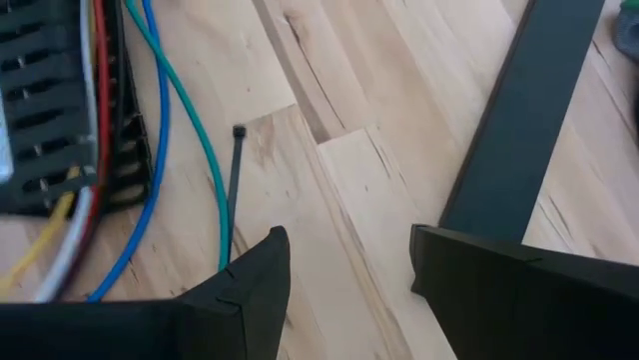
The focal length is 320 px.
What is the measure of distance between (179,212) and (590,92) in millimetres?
300

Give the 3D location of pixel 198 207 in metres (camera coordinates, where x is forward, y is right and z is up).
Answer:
(0.191, -0.073, -0.015)

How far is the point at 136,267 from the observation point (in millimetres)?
182

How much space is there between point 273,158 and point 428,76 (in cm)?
12.3

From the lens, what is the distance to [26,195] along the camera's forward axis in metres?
0.16

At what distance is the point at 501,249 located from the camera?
70 millimetres

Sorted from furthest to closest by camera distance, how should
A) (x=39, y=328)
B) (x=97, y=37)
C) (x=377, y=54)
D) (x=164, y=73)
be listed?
(x=377, y=54) > (x=164, y=73) > (x=97, y=37) > (x=39, y=328)

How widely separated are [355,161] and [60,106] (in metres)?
0.16

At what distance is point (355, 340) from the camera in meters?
0.19

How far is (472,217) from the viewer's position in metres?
0.20

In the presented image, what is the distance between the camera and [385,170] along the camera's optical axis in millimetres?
209

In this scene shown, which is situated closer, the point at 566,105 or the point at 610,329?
the point at 610,329

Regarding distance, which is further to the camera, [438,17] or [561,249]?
[438,17]

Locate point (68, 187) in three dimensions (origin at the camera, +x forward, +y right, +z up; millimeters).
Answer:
(160, -126, -3)

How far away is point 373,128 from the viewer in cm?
21.3

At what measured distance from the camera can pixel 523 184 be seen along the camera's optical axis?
21.0 centimetres

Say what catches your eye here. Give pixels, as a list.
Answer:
- thin black zip tie (236, 175)

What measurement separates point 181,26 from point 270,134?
0.10 meters
